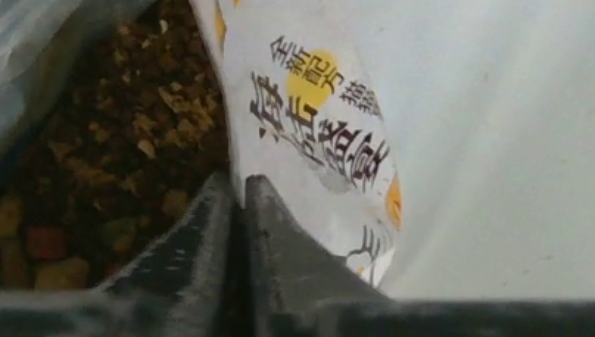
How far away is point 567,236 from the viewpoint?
1.341 feet

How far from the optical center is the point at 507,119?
1.384 feet

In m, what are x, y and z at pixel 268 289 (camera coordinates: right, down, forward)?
(-0.004, 0.016, 0.084)

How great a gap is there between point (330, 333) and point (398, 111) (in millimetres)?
399

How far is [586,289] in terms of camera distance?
403 mm

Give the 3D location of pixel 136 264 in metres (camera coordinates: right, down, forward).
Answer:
(-0.024, 0.014, 0.094)

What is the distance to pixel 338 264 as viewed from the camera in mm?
95

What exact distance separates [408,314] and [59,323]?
19mm

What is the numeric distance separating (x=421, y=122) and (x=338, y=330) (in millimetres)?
399

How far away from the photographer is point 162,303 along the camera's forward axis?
0.078 metres

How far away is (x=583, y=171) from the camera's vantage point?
41.5 cm

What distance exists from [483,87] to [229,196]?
333 millimetres

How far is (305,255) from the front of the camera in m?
0.098

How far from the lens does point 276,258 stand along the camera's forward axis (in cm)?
9.5

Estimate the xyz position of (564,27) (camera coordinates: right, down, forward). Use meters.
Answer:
(0.177, -0.095, 0.431)

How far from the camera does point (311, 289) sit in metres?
0.085

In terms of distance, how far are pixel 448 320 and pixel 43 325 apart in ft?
0.072

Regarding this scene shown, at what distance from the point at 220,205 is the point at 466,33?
351 mm
